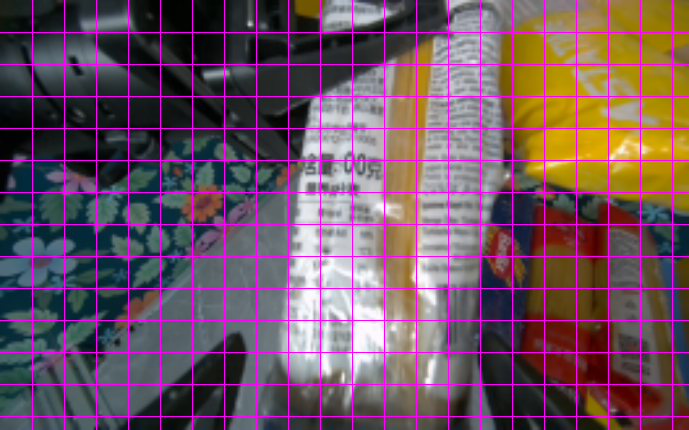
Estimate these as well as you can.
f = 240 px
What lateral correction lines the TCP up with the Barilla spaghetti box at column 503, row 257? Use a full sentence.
The arm's lateral step to align the jaws with the Barilla spaghetti box at column 503, row 257 is 20.0 centimetres right.

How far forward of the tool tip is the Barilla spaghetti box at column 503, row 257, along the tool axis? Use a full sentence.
In the pointing direction, the distance still to close between the jaws and the Barilla spaghetti box at column 503, row 257 is 20.5 centimetres.

